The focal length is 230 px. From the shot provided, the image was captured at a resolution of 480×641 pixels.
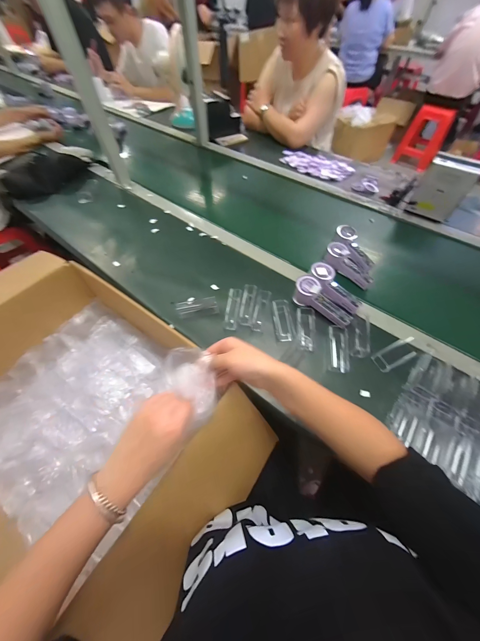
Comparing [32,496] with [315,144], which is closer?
[32,496]

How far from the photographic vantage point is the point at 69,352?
0.585 meters

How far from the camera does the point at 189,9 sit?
0.757m

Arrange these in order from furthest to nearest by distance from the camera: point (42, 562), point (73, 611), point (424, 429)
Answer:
point (424, 429) → point (73, 611) → point (42, 562)

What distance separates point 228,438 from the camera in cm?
40.5

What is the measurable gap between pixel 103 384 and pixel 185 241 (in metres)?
0.454

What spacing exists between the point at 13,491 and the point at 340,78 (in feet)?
5.512

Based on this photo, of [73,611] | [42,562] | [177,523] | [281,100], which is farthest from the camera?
[281,100]

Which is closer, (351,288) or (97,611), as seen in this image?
(97,611)

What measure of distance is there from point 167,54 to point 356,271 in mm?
1296

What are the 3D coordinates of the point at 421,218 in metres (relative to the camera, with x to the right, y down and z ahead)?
(0.611, -0.343, 0.771)

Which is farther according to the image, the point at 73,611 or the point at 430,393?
the point at 430,393

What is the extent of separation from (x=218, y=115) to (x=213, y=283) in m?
0.924

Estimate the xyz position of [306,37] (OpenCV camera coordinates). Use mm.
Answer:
(258, -1100, 893)

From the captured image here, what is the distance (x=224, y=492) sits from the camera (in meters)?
0.401

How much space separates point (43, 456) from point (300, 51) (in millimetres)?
1584

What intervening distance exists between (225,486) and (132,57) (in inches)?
91.64

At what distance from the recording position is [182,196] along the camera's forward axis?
1182 mm

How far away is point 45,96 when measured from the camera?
161.0 centimetres

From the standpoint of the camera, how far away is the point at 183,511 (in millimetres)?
346

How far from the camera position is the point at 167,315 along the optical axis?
0.579 m

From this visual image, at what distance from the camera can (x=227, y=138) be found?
42.31 inches

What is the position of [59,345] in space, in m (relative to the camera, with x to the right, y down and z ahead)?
(-0.473, 0.066, 0.601)
